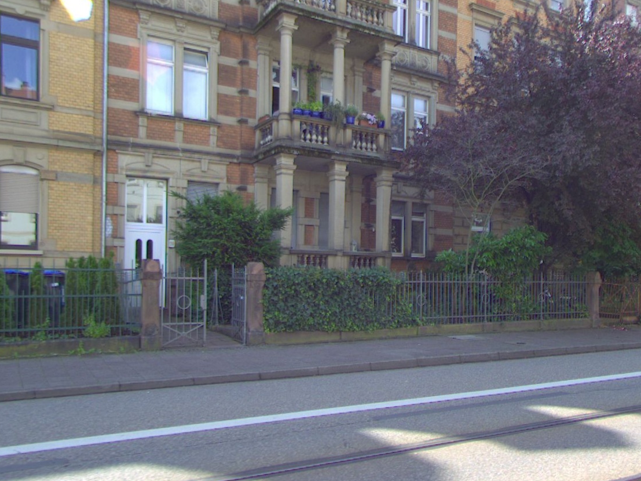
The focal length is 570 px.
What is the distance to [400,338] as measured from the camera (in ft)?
39.1

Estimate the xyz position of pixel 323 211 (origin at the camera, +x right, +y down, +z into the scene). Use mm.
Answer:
(132, -927, 19017)

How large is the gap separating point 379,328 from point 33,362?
6981mm

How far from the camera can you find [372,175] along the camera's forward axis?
17.9 meters

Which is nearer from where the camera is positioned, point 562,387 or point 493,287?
point 562,387

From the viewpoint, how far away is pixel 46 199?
14881 mm

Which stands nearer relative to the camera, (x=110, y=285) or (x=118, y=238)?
(x=110, y=285)

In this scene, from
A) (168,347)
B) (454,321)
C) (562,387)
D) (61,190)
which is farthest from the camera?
(61,190)

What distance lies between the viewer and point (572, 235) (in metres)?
15.8

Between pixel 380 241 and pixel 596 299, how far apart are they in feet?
21.7

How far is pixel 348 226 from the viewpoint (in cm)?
1914

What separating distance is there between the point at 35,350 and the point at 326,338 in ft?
17.6

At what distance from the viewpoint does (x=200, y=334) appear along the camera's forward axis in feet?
34.9

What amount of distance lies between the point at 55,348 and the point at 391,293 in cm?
705

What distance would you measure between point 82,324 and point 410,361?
223 inches

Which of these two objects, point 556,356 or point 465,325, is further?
point 465,325

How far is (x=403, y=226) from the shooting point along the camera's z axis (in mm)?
20686

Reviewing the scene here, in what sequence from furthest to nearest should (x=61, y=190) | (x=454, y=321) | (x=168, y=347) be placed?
(x=61, y=190) > (x=454, y=321) > (x=168, y=347)

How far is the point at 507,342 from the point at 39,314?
892 cm

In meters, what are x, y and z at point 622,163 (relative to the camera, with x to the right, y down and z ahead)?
(8.30, -2.02, 15.59)

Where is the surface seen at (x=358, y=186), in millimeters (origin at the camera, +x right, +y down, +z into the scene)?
(1279, -1740, 19452)

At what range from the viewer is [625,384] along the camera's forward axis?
7694mm

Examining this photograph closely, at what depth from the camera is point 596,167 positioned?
13586mm
